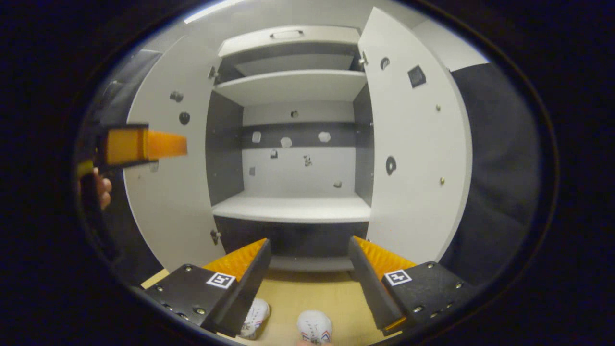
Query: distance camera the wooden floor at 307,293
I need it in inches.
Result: about 14.5 inches
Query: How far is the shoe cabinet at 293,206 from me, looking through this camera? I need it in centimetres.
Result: about 46.3 centimetres
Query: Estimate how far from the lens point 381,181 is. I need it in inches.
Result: about 12.7 inches
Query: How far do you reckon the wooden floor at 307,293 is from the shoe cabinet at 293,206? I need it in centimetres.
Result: about 34.5 centimetres
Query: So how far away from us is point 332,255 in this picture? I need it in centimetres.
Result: about 45.0 centimetres
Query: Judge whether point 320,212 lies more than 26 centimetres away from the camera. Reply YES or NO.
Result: YES
